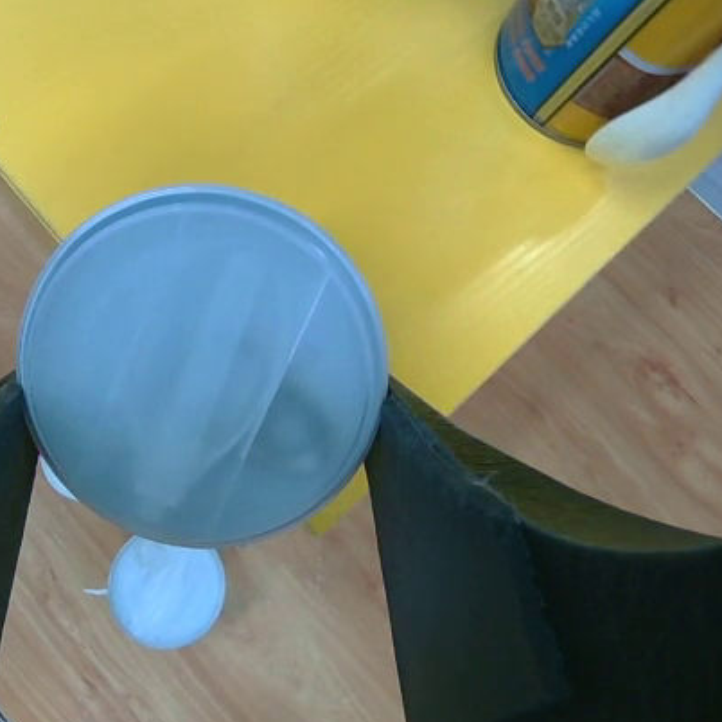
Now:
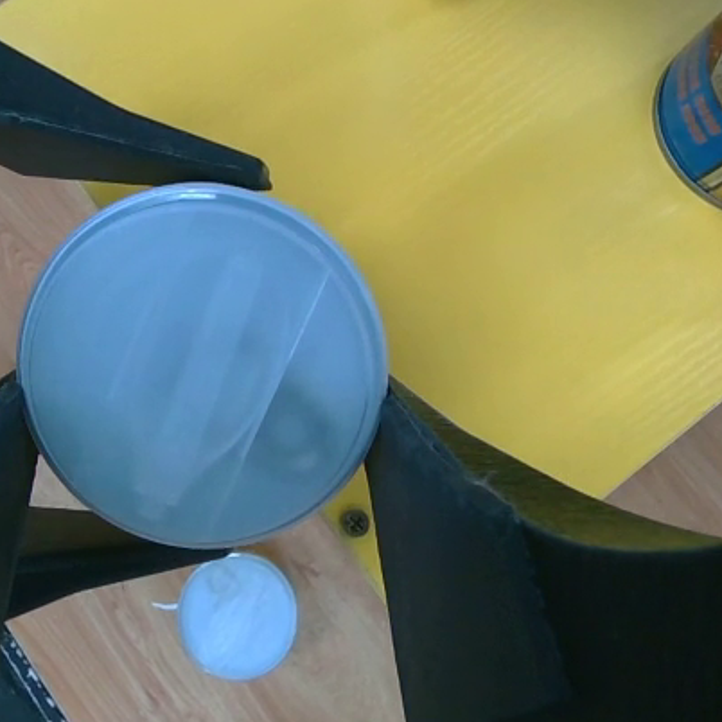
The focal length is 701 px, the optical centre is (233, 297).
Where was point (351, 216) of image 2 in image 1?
[234, 161]
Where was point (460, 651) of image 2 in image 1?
on the gripper
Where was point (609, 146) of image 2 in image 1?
[459, 90]
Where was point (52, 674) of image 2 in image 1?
out of view
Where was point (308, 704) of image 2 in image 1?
[243, 672]
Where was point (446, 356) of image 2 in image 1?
hidden
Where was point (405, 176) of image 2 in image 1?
[281, 124]
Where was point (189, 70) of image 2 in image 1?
[77, 36]
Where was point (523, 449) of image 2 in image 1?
[398, 359]
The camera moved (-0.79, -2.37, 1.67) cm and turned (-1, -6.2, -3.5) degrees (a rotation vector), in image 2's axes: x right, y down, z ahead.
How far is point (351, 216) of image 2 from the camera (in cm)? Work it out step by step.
In image 1: (234, 161)
Lens distortion: small
Corrected for the turn = (234, 161) rotated by (1, 6.2, 3.5) degrees = (319, 150)
Shift in y = 150 − 216 = -66 px
Pixels from centre = 150 − 297 = -147 px
Depth = (focal length × move down − pixels from centre × move ahead) ÷ shift = (701 × (-2.37) − (-147) × 1.67) ÷ (-66) = (-1661.37 − (-245.49)) ÷ (-66) = -1415.88 ÷ (-66) = 21.5 cm
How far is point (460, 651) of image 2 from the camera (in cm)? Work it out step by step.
In image 1: it moves with the camera, so can't triangulate
Depth by eye ≈ 8.3 cm
